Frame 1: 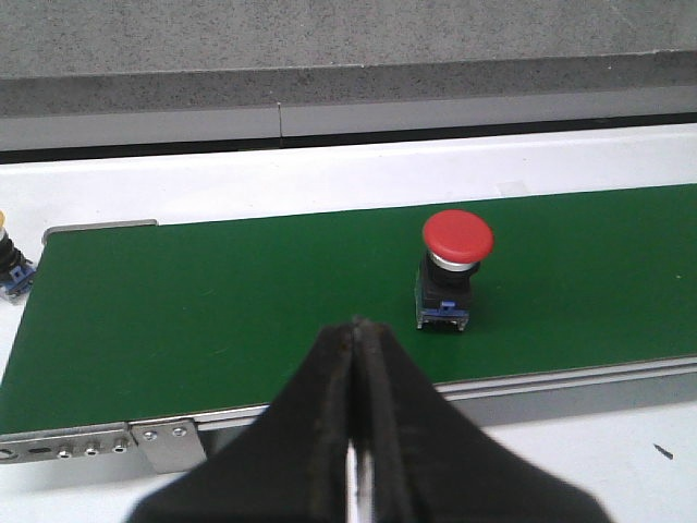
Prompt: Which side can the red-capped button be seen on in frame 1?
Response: Right

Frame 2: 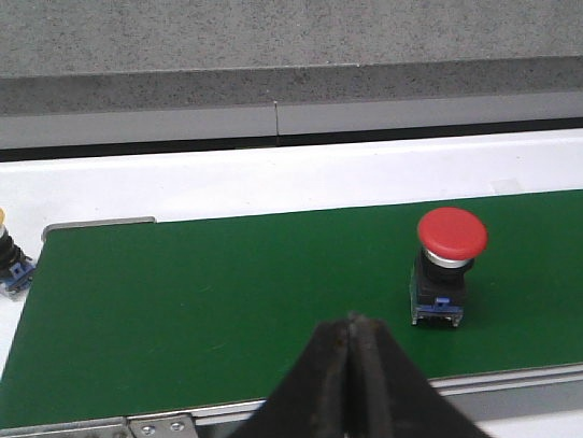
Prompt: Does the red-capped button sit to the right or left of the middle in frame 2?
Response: Right

